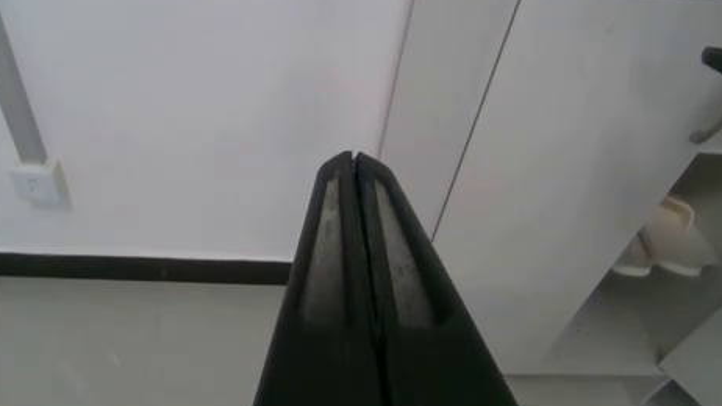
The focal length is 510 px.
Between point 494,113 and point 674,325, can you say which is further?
point 674,325

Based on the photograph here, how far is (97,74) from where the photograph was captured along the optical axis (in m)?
0.565

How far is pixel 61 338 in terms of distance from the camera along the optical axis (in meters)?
0.727

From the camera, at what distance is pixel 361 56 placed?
596 mm

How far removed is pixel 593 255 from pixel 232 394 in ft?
1.692

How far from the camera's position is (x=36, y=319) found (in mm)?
737

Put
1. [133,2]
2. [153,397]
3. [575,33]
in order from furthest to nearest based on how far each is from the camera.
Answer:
[153,397] → [133,2] → [575,33]

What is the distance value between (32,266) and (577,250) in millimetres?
773

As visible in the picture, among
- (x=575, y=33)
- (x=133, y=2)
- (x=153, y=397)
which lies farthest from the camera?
(x=153, y=397)

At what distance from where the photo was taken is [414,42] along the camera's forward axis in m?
0.546

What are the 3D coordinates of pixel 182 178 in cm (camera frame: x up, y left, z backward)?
(3.4, 25.1, -68.4)

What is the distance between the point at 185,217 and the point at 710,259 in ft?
2.292

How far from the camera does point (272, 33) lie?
564 mm

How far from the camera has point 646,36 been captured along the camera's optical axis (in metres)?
0.359

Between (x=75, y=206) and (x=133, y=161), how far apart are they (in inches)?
5.13

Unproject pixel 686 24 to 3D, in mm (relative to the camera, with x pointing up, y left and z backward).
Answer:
(121, -219, -359)

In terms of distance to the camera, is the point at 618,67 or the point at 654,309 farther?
the point at 654,309

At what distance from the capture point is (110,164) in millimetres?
652

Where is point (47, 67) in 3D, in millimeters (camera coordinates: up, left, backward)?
(159, 368, -553)

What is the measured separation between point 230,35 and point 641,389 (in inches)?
31.30

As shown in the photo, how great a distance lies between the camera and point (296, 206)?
2.443 feet

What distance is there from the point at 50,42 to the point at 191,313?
0.448 m

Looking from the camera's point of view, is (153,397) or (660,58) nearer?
(660,58)
